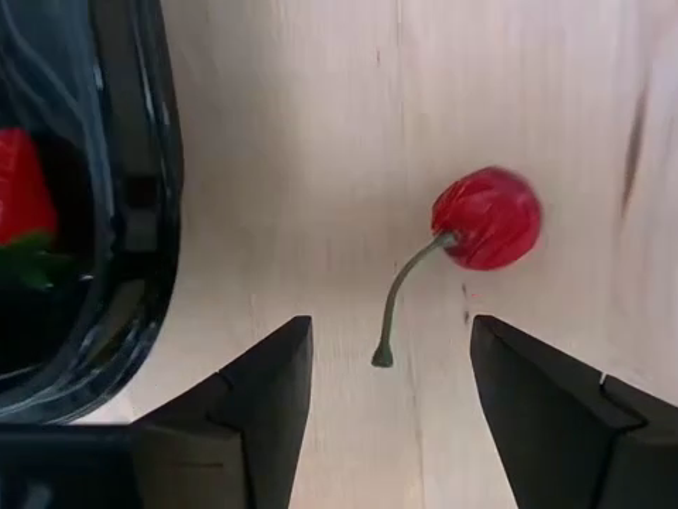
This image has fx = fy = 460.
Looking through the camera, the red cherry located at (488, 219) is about 0.101 meters away.
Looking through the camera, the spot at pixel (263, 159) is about 0.116 meters away.
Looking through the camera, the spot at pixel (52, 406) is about 0.092 meters away.
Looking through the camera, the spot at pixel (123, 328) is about 0.084 meters away.
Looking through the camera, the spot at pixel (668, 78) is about 0.097 meters away.
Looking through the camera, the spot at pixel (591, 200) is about 0.105 meters away.
